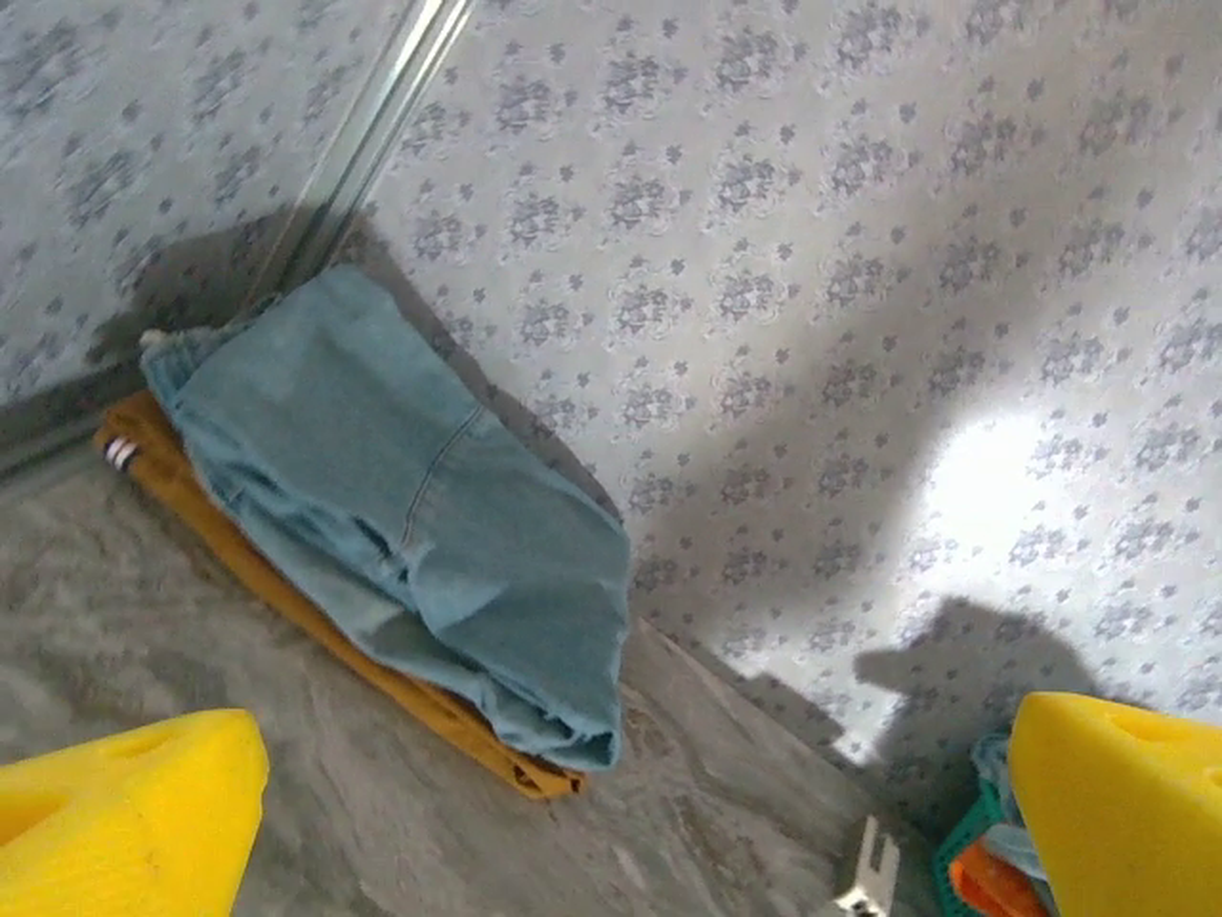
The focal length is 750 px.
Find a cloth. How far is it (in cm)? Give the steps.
Position in the image: (455, 558)
Opposite edges: (228, 327), (620, 719)
Apparent size = √((620 − 228)² + (719 − 327)²) = 554 px
True size ≈ 35.5 cm
Distance from the camera = focal length × true size / apparent size = 750 × 35.5 / 554 = 48.1 cm
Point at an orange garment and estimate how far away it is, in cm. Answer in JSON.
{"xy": [138, 440], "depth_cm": 45.3}
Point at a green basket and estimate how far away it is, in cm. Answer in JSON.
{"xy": [982, 807], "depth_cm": 69.9}
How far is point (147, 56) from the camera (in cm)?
35.8
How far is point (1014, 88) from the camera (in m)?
0.53
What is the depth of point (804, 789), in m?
0.69
